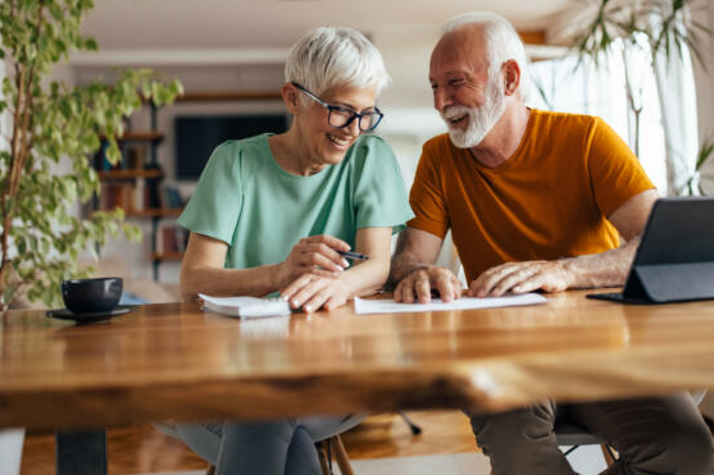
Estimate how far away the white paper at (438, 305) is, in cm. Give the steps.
Edge pixels: (353, 306), (547, 300)
Real size ≈ 32.8 cm
Size in pixels = sqrt((547 - 353)^2 + (306 - 300)^2) = 194 px
Focal length ≈ 700 px
Depth = focal length * real size / size in pixels = 700 * 32.8 / 194 = 118.4 cm
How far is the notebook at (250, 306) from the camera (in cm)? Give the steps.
Edge pixels: (202, 306), (290, 309)
Real size ≈ 14.5 cm
Size in pixels = sqrt((290 - 202)^2 + (309 - 306)^2) = 88 px
Depth = focal length * real size / size in pixels = 700 * 14.5 / 88 = 115.3 cm
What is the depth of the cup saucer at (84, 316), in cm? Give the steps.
Edge pixels: (46, 315), (133, 311)
Real size ≈ 14.9 cm
Size in pixels = sqrt((133 - 46)^2 + (315 - 311)^2) = 87 px
Depth = focal length * real size / size in pixels = 700 * 14.9 / 87 = 119.9 cm
